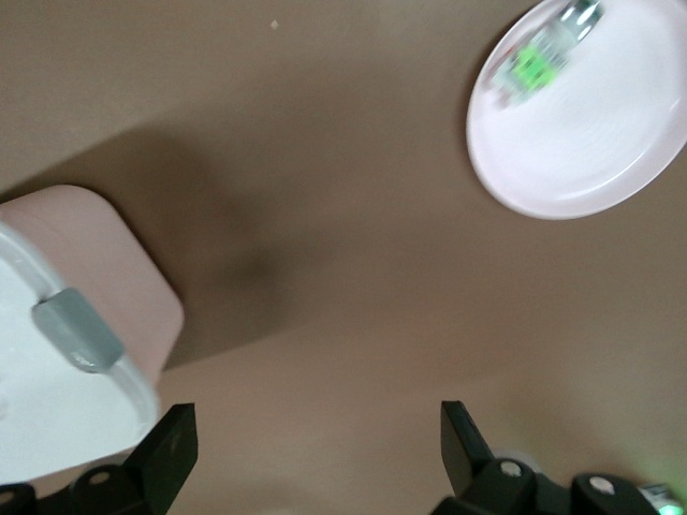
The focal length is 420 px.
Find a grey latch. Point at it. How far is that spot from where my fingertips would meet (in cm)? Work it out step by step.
Where the fingertips would meet: pixel (318, 410), depth ≈ 16.4 cm
Grey latch: pixel (75, 327), depth ≈ 29.0 cm
Ahead = object depth - fingertip depth = 29.0 - 16.4 = 12.6 cm
Right of the fingertips ≈ -18.0 cm
Down from the fingertips ≈ -1.1 cm
Distance = √(ahead² + right² + down²) = √(12.6² + (-18.0)² + (-1.1)²) = 22.0 cm
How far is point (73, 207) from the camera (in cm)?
35.5
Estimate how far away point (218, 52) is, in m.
0.346
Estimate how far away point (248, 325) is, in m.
0.477
